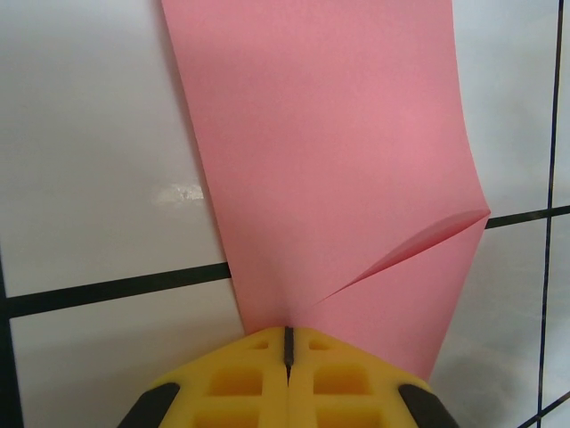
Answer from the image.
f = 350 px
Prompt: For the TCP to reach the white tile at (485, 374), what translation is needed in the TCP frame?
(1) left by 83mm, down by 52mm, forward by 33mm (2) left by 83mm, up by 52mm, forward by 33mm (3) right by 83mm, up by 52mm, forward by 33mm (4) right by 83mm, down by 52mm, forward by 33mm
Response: 4

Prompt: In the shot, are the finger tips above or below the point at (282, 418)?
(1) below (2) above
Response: 2

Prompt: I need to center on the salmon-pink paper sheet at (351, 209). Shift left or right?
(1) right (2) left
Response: 1

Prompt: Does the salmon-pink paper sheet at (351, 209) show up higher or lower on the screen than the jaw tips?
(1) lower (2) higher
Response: 2

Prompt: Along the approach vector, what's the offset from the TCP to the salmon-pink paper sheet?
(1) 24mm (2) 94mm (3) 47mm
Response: 1

